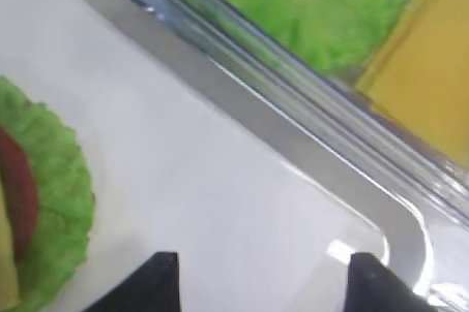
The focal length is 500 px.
The forward distance from the fingertips along the approach axis to the red slice is 9 centimetres.
To be in line with the red slice, the fingertips should slide 10 centimetres to the left.
